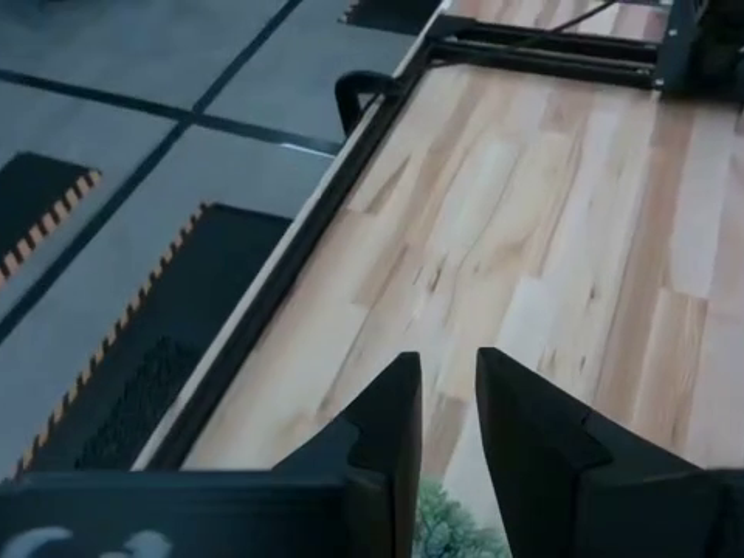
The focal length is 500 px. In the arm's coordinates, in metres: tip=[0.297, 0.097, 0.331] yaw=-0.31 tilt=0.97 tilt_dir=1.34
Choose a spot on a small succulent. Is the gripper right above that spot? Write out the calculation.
Small succulent: pixel (448, 535)
Going straight down, the gripper lands at: (462, 539)
Gap right in the image ≈ -0.009 m
Gap up in the image ≈ 0.001 m
Image right, in the arm's axes = (cos(yaw), sin(yaw)) = (cos(-0.31), sin(-0.31)) = (0.952, -0.305)
Image up, in the arm's axes = (-sin(yaw), cos(yaw)) = (0.305, 0.952)
Move = gap right × image right + gap up × image up = -0.009 × (0.952, -0.305) + 0.001 × (0.305, 0.952) = (-0.008, 0.004) m
Goal = tip + move = (0.297, 0.097) + (-0.008, 0.004) = (0.289, 0.101) m
Distance to move = √((-0.008)² + 0.004²) = 0.009 m
Lined up (within 0.02 m)? 0.009 < 0.02, so yes
